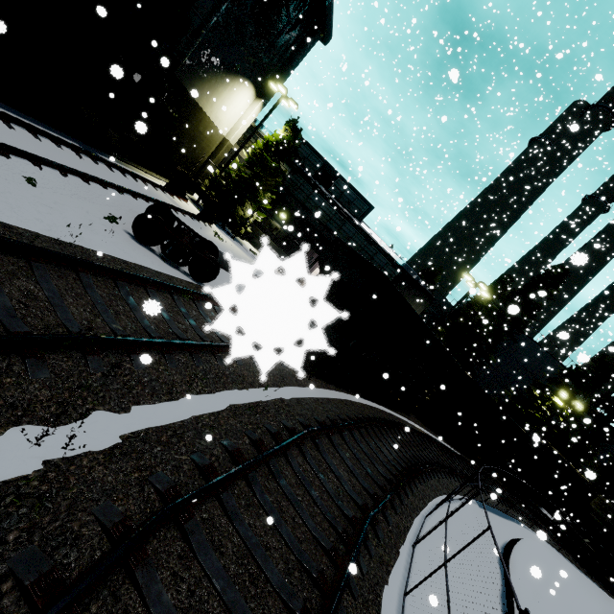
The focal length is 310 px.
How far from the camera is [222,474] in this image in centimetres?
460

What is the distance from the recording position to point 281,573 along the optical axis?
406 centimetres

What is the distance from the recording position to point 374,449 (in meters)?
10.0

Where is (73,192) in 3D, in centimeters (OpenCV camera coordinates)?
(-657, -323, 864)

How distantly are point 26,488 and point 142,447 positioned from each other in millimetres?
1283

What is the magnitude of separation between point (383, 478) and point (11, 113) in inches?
642

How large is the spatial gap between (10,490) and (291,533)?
11.7 ft

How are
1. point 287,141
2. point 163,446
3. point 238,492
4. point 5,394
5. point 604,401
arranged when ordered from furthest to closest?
point 604,401, point 287,141, point 238,492, point 163,446, point 5,394

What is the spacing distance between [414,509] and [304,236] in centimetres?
2237

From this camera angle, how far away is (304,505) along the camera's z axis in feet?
17.9

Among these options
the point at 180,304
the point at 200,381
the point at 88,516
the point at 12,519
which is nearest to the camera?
the point at 12,519

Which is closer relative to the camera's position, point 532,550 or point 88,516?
point 88,516

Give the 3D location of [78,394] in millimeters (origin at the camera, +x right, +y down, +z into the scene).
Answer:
(-2945, 1130, 3951)

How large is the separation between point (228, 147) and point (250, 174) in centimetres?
337

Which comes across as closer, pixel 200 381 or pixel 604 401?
pixel 200 381

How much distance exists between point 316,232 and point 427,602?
24.7m

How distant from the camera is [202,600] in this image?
3156mm

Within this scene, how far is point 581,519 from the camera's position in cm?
2461

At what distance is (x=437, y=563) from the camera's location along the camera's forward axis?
7.57 metres

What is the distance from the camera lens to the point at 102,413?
4.05 m

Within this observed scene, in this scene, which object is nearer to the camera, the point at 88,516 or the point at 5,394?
the point at 88,516

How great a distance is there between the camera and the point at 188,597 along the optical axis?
3.08 meters

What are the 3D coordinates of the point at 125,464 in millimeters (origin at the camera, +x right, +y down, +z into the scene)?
(-2183, 1895, 3686)
